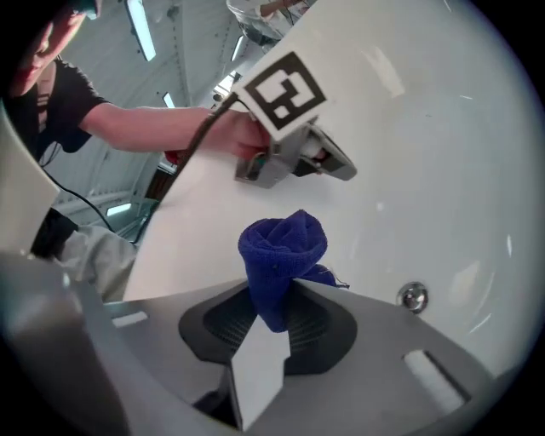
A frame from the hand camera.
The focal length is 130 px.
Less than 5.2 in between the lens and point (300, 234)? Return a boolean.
true
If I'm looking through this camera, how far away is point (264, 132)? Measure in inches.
5.2 in
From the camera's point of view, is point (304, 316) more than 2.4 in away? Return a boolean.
true
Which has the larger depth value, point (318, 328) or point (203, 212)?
point (203, 212)
